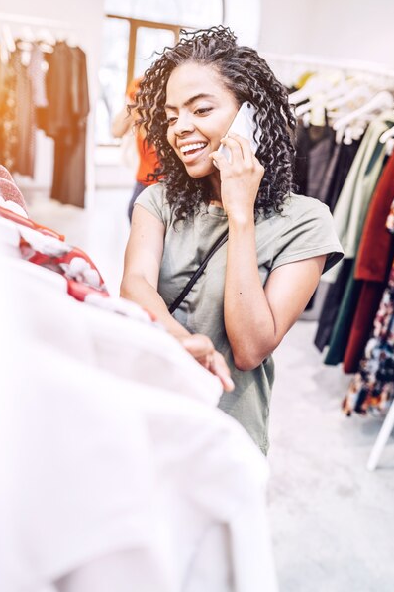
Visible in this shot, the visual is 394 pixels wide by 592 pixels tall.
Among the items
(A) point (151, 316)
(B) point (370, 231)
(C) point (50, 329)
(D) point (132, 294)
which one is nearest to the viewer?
(C) point (50, 329)

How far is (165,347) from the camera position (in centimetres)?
48

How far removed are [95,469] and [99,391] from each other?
0.06m

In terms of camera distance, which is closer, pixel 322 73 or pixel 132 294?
pixel 132 294

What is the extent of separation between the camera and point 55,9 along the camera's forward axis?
5281 mm

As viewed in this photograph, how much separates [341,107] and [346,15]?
299 cm

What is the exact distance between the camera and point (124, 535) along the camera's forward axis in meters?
0.40

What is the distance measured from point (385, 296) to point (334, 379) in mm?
862

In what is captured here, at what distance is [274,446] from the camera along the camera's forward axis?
2.15 m

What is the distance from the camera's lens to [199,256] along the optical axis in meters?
0.94

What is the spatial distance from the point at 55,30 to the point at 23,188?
1.58 m

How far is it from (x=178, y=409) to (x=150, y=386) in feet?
0.17

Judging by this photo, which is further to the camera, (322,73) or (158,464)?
(322,73)

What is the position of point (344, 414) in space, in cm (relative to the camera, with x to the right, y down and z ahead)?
(66, 53, 241)

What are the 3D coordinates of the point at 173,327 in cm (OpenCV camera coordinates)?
(-3, 4, 72)

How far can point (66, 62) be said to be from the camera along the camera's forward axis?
4.15 metres

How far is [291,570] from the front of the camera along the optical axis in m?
1.59

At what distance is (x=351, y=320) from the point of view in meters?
2.29

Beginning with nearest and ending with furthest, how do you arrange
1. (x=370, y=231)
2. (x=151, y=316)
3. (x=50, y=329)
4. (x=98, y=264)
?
(x=50, y=329), (x=151, y=316), (x=370, y=231), (x=98, y=264)

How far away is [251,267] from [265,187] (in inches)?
6.7

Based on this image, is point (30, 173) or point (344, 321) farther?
point (30, 173)

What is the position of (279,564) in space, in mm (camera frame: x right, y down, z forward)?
(247, 800, 1602)

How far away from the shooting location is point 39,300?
17.2 inches
